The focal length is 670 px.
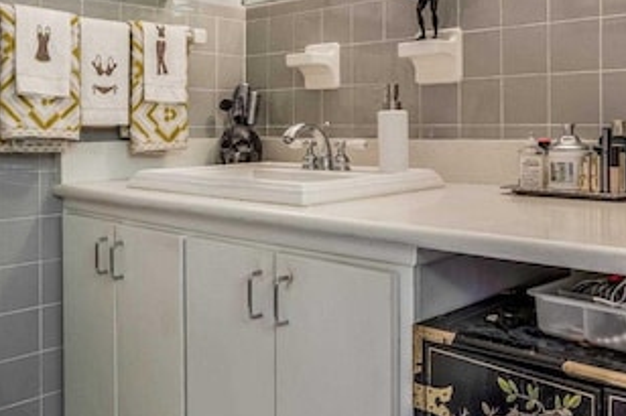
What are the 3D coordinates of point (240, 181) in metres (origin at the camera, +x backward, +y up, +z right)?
(-1.46, 0.06, -0.16)

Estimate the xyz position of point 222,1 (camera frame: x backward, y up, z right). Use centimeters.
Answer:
(-219, 69, -30)

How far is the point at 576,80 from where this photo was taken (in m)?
1.51

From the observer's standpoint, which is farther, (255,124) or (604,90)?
(255,124)

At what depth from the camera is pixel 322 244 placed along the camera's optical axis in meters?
1.21

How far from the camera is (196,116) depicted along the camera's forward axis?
2142 mm

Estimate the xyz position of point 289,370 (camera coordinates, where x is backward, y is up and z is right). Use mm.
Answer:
(-1288, -300, -44)

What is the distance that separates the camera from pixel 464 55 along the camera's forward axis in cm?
168

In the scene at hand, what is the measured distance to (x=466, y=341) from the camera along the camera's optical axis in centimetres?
108

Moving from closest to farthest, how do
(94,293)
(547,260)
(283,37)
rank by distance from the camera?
(547,260) → (94,293) → (283,37)

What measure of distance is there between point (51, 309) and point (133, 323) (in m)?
0.38

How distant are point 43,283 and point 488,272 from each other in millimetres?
1212

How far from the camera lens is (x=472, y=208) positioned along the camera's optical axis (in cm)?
130

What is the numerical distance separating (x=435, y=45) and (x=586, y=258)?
35.4 inches

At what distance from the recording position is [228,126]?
86.3 inches

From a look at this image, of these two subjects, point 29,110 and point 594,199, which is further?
point 29,110

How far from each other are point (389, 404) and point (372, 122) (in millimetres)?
951

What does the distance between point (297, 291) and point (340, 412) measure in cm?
22

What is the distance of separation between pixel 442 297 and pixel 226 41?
4.43 ft

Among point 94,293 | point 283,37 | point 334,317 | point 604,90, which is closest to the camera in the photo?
point 334,317

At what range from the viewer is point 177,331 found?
1516mm

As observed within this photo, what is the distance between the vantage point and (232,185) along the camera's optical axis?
4.85 ft

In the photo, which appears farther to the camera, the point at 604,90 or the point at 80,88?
the point at 80,88
